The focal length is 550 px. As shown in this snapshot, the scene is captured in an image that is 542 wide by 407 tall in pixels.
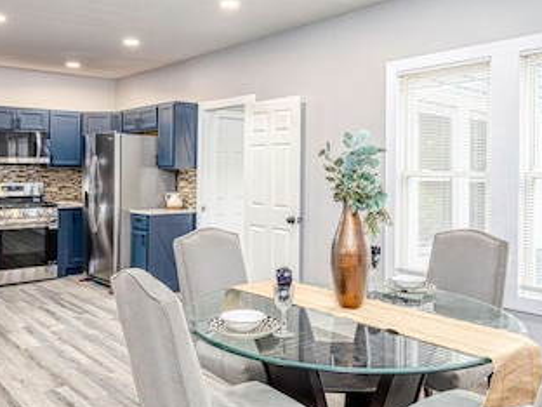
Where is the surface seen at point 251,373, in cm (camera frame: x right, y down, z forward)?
(-9, 75, 251)

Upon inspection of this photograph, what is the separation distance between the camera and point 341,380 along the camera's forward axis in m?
2.28

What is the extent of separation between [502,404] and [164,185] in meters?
5.38

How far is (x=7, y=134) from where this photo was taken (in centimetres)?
654

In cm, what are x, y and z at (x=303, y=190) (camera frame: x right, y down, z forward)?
(29, -13, 489)

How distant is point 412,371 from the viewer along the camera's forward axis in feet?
5.80

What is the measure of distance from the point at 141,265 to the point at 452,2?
414cm

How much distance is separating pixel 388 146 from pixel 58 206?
4452 mm

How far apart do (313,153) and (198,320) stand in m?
2.76

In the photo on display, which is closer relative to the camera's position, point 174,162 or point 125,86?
point 174,162

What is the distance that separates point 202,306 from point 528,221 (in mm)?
2116

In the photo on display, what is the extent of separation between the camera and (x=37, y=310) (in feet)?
17.4

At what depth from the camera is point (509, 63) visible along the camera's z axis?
133 inches

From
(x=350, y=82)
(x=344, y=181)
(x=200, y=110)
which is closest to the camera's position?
(x=344, y=181)

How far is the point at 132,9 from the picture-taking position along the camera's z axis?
4.37m

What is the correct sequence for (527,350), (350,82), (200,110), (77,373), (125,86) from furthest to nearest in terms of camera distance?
(125,86)
(200,110)
(350,82)
(77,373)
(527,350)

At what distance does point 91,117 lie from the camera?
7.19 meters

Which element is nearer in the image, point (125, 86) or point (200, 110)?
point (200, 110)

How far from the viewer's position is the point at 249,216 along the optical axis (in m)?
5.40

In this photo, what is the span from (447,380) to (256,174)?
10.5 ft

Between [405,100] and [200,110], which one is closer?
[405,100]

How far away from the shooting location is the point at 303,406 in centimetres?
208

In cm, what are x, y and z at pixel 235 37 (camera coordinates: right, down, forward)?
(-35, -166, 532)
